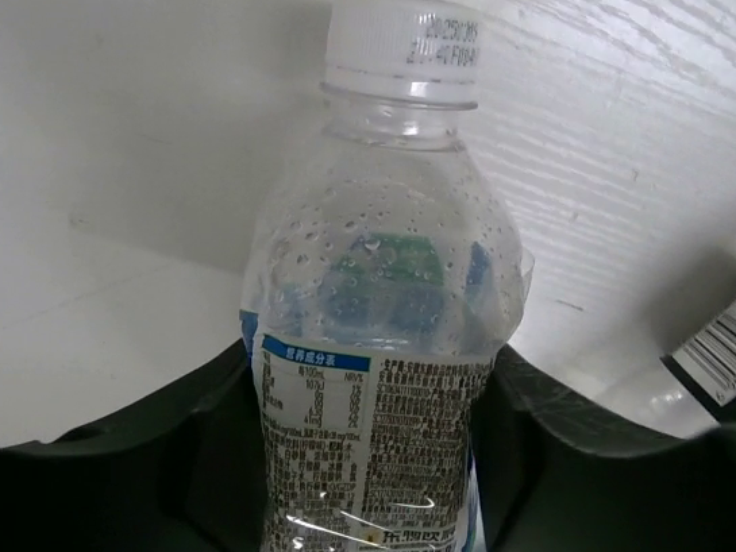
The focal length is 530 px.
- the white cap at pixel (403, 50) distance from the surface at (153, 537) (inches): 3.5
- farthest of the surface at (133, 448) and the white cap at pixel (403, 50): white cap at pixel (403, 50)
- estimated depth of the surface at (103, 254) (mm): 164
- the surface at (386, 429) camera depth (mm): 106
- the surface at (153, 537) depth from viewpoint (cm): 7.0
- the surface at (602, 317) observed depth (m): 0.167
